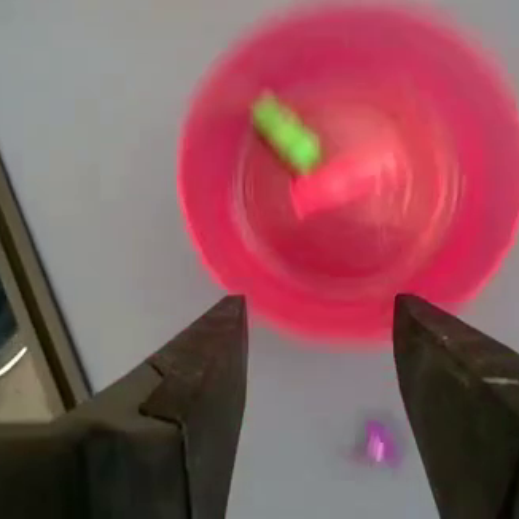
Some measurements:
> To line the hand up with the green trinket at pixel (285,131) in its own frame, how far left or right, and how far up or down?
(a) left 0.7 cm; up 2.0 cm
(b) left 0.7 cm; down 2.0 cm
(a) left 0.7 cm; up 2.0 cm
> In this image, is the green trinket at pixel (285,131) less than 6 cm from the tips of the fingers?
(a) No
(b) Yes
(a) No
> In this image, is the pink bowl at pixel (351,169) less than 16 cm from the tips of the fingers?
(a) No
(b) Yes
(b) Yes
